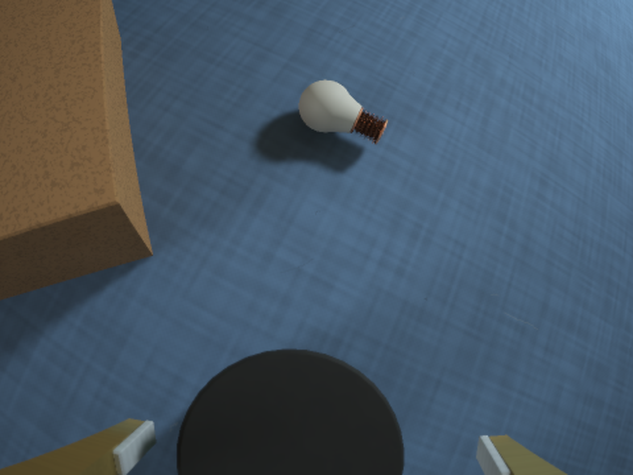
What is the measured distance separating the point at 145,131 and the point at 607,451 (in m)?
0.296

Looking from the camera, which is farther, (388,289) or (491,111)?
(491,111)

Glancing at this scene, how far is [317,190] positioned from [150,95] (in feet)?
0.320

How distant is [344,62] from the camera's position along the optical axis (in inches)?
8.69

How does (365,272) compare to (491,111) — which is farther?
(491,111)

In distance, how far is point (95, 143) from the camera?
121mm

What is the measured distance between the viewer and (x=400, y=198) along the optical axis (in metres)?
0.199

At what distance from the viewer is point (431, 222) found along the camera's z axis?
0.198m

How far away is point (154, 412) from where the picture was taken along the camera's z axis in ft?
0.491

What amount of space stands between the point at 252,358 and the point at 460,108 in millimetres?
195

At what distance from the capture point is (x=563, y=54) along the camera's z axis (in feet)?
0.884

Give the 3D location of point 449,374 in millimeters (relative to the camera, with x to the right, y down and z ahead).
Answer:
(59, 61, 175)

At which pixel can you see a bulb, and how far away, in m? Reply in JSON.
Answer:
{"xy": [338, 111], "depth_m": 0.184}

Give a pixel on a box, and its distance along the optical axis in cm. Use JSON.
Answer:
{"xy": [23, 152], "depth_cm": 11.5}

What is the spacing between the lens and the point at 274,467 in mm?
82

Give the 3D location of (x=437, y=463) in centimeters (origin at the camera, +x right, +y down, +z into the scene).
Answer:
(5.1, 9.9, 16.1)

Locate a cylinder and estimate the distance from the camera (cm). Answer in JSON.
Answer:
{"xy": [290, 420], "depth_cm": 8.6}

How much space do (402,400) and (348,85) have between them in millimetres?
159

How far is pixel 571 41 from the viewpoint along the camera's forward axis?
0.280m
